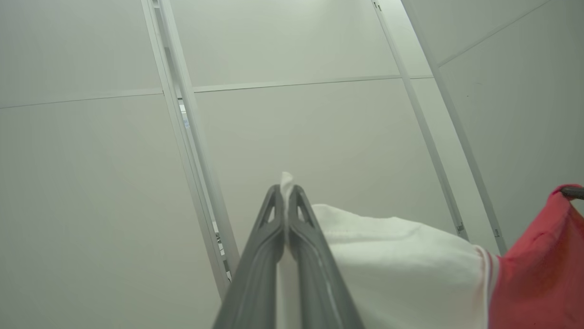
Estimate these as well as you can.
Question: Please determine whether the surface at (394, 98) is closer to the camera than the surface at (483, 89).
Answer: no

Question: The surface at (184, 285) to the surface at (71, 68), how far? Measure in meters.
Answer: 0.594 m

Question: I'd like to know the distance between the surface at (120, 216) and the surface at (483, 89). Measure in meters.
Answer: 1.098 m

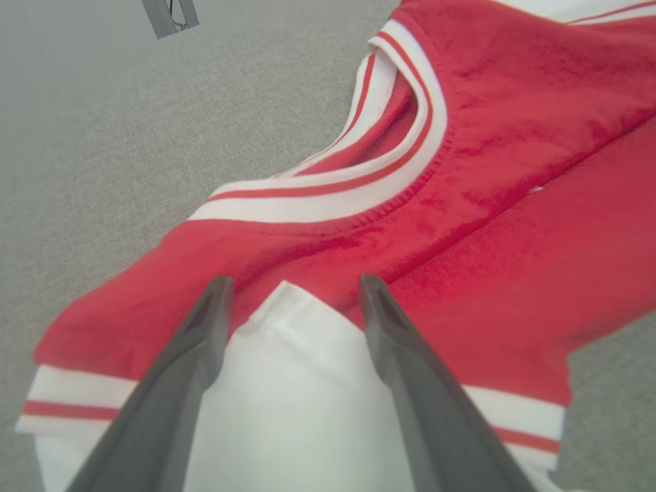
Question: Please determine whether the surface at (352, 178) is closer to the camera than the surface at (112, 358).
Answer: no

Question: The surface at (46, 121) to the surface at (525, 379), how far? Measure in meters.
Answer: 0.295 m

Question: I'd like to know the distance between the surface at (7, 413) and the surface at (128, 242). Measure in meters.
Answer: 0.076 m

